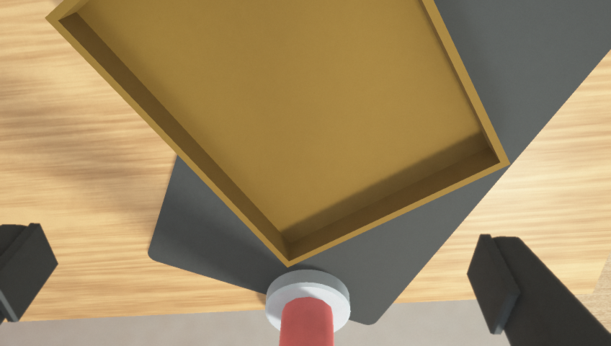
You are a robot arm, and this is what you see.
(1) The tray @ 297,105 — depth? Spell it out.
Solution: Twelve inches.
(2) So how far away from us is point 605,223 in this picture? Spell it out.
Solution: Fifteen inches.
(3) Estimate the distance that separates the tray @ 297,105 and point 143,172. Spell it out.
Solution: Six inches.
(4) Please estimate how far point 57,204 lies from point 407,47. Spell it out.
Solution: Thirteen inches.
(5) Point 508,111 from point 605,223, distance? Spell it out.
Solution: Seven inches.
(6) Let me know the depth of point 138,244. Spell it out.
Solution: Sixteen inches.
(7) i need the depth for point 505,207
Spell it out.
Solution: Fifteen inches.
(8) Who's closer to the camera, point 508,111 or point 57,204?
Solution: Point 508,111.
